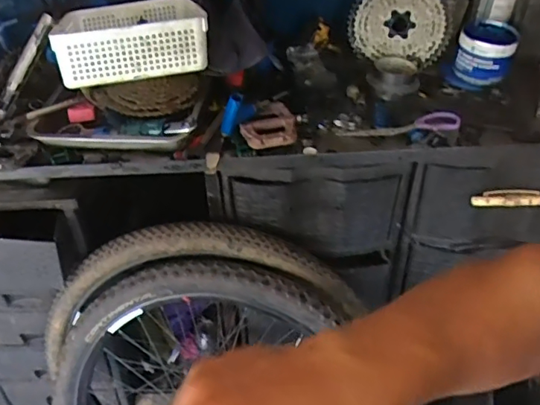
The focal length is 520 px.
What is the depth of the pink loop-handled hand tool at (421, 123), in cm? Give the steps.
Edges: (333, 130), (461, 120)
Physical span across the view ≈ 23.0 cm
Span in pixels = sqrt((461 - 333)^2 + (130 - 120)^2) = 128 px
Depth = focal length * physical span / span in pixels = 520 * 23.0 / 128 = 93.4 cm
